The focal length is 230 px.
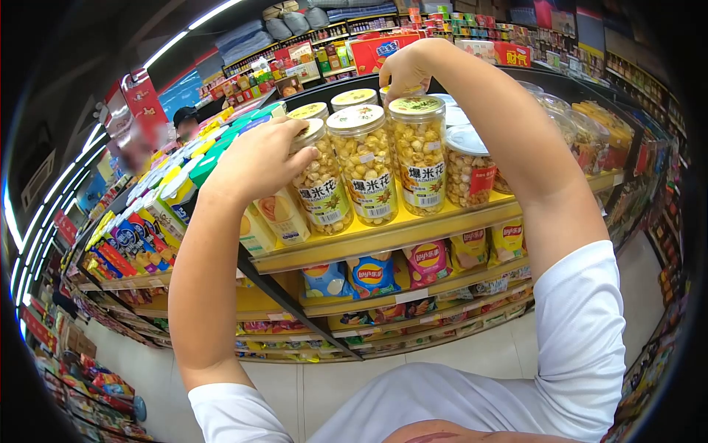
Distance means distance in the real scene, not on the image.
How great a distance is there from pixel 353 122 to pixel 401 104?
0.080 metres

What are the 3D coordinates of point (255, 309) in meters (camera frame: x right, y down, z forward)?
(-0.363, 0.324, 0.750)

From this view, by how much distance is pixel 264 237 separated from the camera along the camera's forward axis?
41.7 cm

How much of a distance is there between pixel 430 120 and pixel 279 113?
0.992 ft

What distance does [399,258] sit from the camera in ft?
2.165

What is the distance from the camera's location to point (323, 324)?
34.39 inches

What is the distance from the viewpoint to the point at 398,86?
296 millimetres

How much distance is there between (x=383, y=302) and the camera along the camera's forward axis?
0.621 m

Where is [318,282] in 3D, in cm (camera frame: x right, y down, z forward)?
(-9.4, 16.2, 60.5)

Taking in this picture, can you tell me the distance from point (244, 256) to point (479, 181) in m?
0.470

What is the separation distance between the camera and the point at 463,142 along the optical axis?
33.5 cm

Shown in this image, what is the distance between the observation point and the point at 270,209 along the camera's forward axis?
0.366 metres

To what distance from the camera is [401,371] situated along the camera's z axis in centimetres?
40.8

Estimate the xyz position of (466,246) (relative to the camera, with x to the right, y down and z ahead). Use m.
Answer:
(0.309, 0.065, 0.558)

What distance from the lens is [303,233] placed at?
42.3 cm
